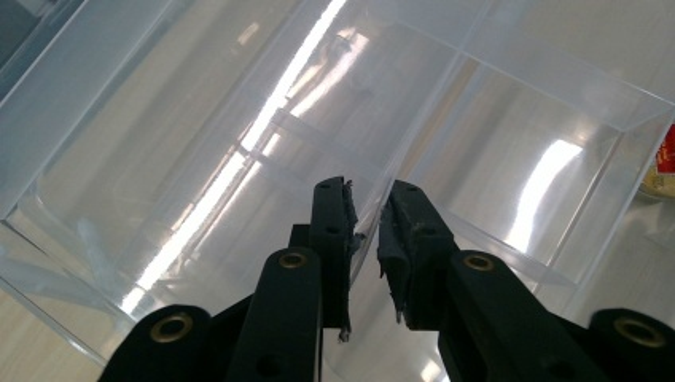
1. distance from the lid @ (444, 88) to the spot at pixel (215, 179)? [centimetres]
Approx. 21 cm.
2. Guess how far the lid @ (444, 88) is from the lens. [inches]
Approx. 12 in.
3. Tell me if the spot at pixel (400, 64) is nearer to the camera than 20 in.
Yes.
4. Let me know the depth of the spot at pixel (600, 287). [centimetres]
Approx. 25 cm.
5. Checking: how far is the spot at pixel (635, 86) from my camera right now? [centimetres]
Approx. 28 cm.
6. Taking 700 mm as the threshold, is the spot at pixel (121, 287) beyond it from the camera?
No.
